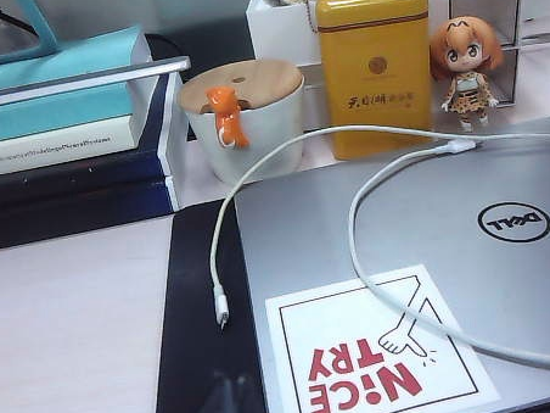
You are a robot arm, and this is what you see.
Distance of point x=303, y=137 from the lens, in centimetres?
approx. 45.0 centimetres
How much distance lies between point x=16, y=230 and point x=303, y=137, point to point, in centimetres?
approx. 24.0 centimetres
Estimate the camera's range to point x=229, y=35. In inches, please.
approx. 26.0 inches
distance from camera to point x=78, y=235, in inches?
approx. 18.0 inches
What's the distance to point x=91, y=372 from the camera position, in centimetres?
approx. 33.0 centimetres
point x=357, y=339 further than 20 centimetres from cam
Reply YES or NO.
YES
